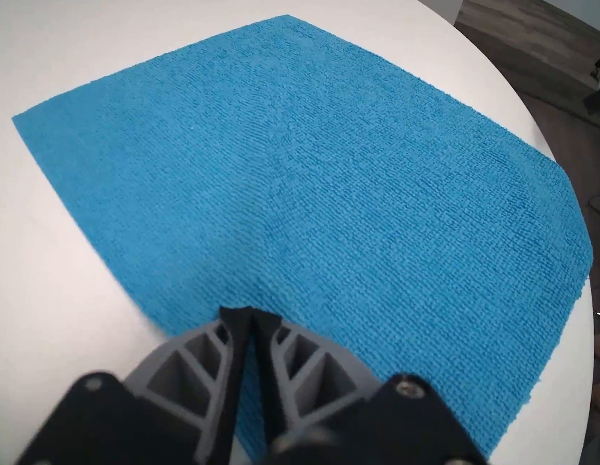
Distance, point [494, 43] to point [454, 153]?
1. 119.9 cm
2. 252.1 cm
2
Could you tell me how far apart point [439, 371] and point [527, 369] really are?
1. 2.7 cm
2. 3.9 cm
2
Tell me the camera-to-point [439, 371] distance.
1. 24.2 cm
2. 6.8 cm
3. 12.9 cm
3
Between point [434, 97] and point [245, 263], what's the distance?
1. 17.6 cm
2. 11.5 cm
1
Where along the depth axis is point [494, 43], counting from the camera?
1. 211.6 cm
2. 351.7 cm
1
